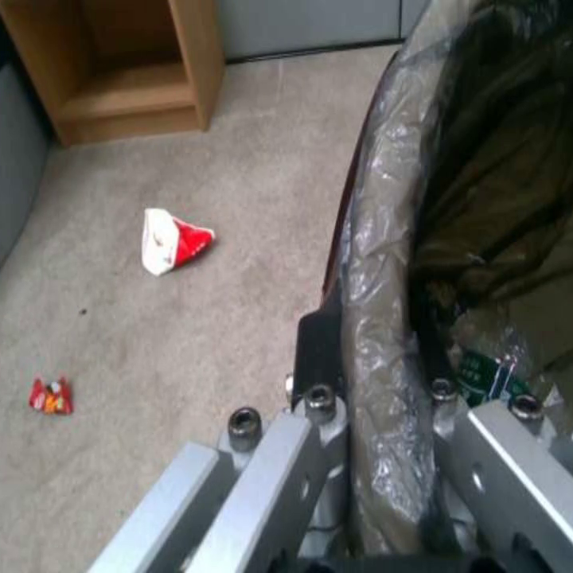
Could you tell me how long the small red wrapper is in the real world? Answer in a sentence.
Answer:
The span of the small red wrapper along its longest direction is 7.2 cm.
Is the small red wrapper or is the crushed red-and-white cup the farther one from the camera? Answer in a sentence.
Answer:
Of the small red wrapper and the crushed red-and-white cup, the one with the larger depth is the crushed red-and-white cup.
Using depth, how far is the small red wrapper from the crushed red-and-white cup? Answer in a sentence.
Answer:
Going straight from the small red wrapper to the crushed red-and-white cup covers 30.1 cm.
